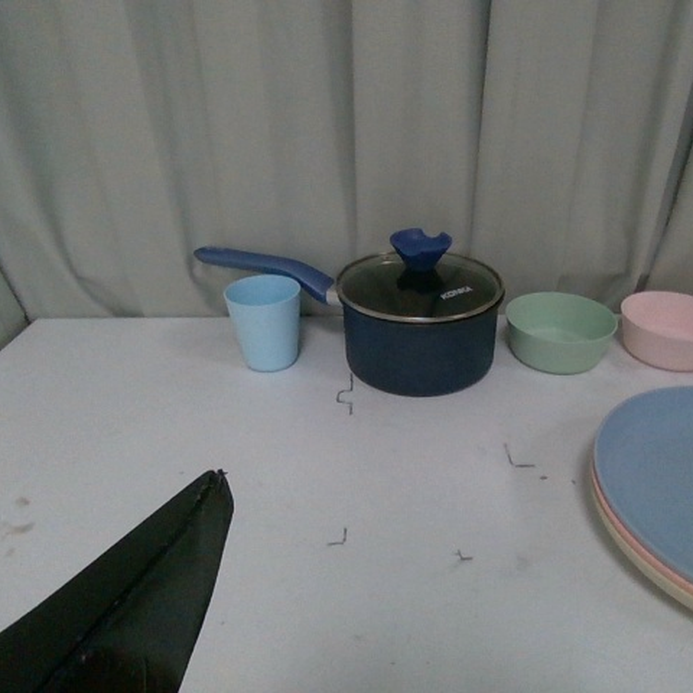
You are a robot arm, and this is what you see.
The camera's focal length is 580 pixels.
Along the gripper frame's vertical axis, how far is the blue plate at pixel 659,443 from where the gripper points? Down 24.1 cm.
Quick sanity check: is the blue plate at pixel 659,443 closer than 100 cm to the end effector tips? Yep.
